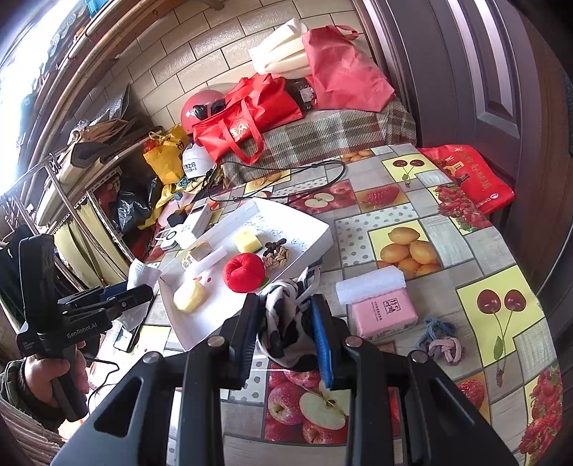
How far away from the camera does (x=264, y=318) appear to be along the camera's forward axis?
114 mm

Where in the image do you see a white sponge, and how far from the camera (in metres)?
(371, 285), 0.254 metres

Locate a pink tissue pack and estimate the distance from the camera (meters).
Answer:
[383, 314], 0.228 meters

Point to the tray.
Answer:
[315, 229]

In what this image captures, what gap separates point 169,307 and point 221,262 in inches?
5.68

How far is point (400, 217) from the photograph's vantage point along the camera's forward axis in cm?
36.6

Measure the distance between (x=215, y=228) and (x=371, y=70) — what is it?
0.672 meters

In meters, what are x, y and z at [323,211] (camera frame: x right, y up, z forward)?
(0.083, 0.066, 0.459)

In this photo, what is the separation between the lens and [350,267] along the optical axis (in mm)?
334

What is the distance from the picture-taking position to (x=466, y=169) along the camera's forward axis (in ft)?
1.627

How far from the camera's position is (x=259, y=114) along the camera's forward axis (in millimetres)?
646

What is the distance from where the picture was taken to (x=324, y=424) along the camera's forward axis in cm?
17.8

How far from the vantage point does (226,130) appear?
70.4cm

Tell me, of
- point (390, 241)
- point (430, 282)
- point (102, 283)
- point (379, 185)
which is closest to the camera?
point (430, 282)

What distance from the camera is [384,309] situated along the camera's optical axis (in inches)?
9.14

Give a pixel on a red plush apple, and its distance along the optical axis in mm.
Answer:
(244, 271), 338 mm

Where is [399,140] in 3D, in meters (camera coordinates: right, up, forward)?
(0.392, 0.349, 0.625)

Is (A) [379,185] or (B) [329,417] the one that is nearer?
(B) [329,417]

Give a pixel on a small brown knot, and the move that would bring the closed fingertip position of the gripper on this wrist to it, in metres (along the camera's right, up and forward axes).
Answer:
(276, 256), offset (-0.015, 0.013, 0.239)

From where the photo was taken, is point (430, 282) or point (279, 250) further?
point (279, 250)

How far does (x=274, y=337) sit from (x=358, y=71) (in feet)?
2.464

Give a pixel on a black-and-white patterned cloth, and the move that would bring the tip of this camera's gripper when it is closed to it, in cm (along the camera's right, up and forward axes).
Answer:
(287,319), offset (0.0, -0.5, -1.5)

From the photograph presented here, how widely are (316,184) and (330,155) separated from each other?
0.811ft
